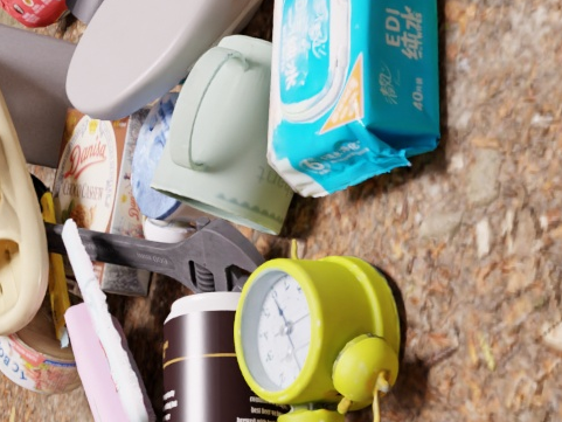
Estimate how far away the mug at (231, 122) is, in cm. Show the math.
Edges: (234, 34), (236, 224)
True size parallel to the image plane ≈ 11.3 cm
Size in pixels = sqrt((236 - 234)^2 + (224 - 34)^2) = 190 px
Focal length ≈ 1070 px
Depth = focal length * true size / size in pixels = 1070 * 11.3 / 190 = 63.6 cm
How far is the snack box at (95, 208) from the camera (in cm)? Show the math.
Edges: (97, 119), (107, 293)
True size parallel to the image plane ≈ 14.1 cm
Size in pixels = sqrt((107 - 97)^2 + (293 - 119)^2) = 174 px
Depth = focal length * true size / size in pixels = 1070 * 14.1 / 174 = 86.7 cm
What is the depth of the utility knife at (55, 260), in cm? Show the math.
Edges: (47, 189), (64, 347)
True size parallel to the image plane ≈ 12.8 cm
Size in pixels = sqrt((64 - 47)^2 + (347 - 189)^2) = 159 px
Depth = focal length * true size / size in pixels = 1070 * 12.8 / 159 = 86.1 cm
